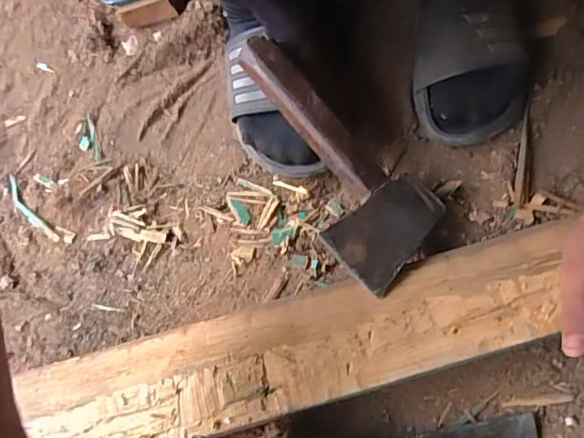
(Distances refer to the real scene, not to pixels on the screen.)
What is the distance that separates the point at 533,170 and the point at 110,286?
0.42 metres

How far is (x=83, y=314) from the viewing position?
17.80 inches

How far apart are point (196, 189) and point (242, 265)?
101 mm

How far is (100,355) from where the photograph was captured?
406mm

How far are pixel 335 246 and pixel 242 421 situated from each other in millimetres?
148

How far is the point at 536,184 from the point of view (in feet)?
1.45

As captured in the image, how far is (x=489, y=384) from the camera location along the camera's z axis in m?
0.37

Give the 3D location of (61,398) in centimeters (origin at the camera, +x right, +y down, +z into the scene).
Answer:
(-17.3, 13.7, 37.0)

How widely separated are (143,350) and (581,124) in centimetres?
46.3

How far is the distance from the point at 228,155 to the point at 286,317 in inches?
7.98

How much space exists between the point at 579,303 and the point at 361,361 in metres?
0.16

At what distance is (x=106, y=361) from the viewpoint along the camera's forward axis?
39.5 centimetres

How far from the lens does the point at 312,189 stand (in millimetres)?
480

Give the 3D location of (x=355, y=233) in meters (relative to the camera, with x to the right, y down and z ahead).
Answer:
(0.053, 0.013, 0.390)

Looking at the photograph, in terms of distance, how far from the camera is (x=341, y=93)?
54.2cm

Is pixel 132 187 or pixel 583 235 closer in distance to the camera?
pixel 583 235

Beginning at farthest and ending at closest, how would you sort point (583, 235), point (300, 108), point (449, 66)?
point (449, 66) > point (300, 108) > point (583, 235)

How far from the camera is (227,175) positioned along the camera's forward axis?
500mm

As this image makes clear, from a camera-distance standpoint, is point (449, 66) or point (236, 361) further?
point (449, 66)

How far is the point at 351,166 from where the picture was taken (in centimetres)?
41.2

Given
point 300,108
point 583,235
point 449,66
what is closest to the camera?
point 583,235

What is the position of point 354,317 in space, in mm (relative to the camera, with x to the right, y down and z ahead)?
(49, 77, 366)
